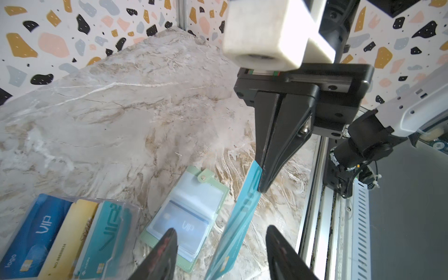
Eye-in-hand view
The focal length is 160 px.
- the mint-green card holder seen at (206, 176) side relative to gripper (left/right): left
- L/R offset from the gripper to the dark blue credit card seen at (179, 224): left 2.9 in
- gripper advance to level with the dark blue credit card seen at (179, 224): 5.4 in
- the mint-green card holder seen at (206, 176) along-axis offset from fingertips: 8.3 in
